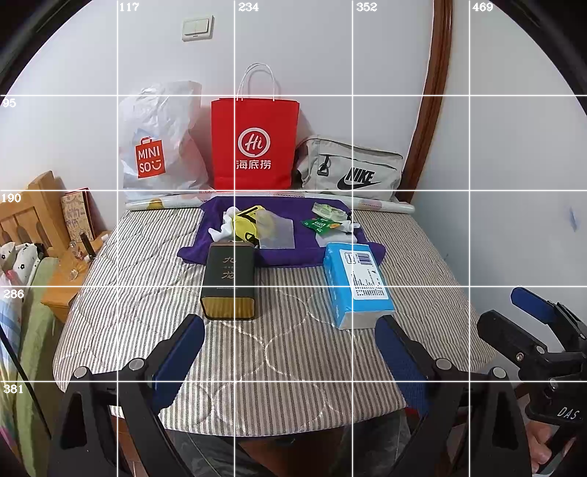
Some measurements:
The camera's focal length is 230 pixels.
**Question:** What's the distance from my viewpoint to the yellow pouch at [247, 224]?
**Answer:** 17.1 inches

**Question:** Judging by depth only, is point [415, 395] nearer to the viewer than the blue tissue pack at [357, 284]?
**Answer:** yes

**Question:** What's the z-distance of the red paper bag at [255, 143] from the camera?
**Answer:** 21.2 inches

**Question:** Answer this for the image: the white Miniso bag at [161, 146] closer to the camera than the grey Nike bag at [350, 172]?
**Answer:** yes

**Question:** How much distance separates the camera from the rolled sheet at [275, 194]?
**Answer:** 22.8 inches

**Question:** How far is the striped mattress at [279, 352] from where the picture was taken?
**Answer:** 12.3 inches

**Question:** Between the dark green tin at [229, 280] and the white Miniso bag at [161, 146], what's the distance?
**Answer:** 15.5 inches

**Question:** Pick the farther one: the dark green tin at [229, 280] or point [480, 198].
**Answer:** point [480, 198]

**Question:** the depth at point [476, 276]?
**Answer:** 20.7 inches

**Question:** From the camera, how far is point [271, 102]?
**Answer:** 18.6 inches

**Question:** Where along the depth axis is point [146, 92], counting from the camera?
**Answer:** 14.1 inches

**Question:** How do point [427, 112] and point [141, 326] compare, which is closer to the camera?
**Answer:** point [141, 326]

